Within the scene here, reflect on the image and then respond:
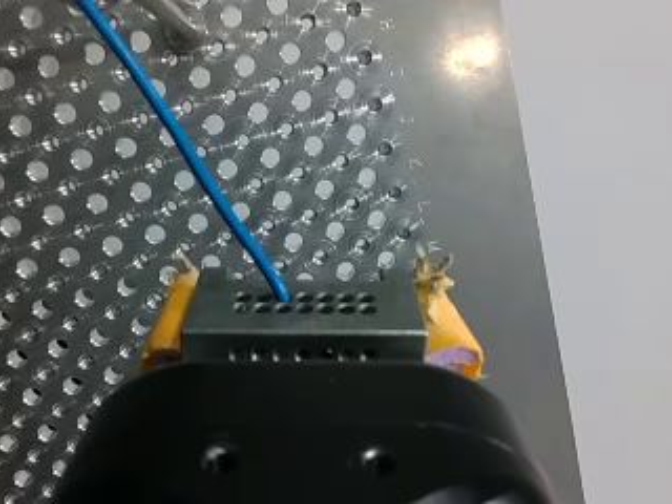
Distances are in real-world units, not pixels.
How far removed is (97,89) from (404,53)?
145mm

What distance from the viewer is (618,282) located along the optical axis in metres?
0.362

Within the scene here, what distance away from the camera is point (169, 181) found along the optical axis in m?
0.306

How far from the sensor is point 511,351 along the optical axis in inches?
13.54

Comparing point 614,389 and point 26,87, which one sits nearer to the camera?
point 26,87

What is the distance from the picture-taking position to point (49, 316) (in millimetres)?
299

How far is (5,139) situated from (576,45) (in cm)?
27.9

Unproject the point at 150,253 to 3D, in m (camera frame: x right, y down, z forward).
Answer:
(-0.092, 0.001, 0.310)

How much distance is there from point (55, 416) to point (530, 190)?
0.267 meters

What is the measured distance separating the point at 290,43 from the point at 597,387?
0.257 meters

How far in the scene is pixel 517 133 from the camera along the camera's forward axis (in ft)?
1.053

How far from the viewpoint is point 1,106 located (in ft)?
0.920

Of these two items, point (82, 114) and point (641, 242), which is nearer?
point (82, 114)

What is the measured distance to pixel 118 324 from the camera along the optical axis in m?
0.308

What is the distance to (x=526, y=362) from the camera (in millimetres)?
348

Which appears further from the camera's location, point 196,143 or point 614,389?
point 614,389

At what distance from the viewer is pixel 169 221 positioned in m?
0.310

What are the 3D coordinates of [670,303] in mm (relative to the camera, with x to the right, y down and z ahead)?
(190, 29, 370)

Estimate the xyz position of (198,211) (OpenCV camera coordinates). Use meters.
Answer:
(-0.068, -0.020, 0.311)

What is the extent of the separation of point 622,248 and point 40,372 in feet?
1.029

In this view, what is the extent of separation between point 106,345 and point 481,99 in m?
0.221
